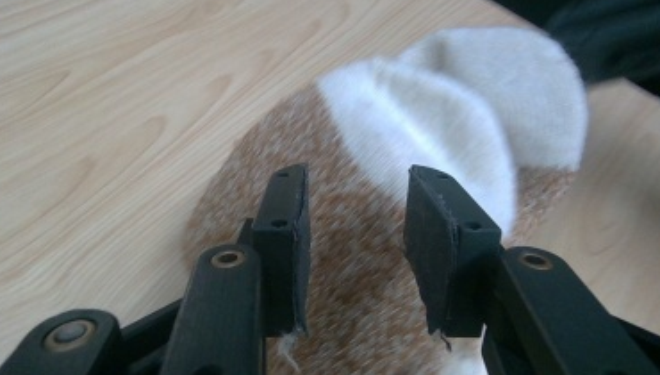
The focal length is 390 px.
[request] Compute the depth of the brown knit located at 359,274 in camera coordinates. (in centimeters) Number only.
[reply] 12.0
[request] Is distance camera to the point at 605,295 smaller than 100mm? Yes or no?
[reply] no
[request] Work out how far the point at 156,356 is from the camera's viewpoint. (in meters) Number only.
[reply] 0.063
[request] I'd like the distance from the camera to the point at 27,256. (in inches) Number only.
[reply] 6.5
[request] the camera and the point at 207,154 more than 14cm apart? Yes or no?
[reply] yes
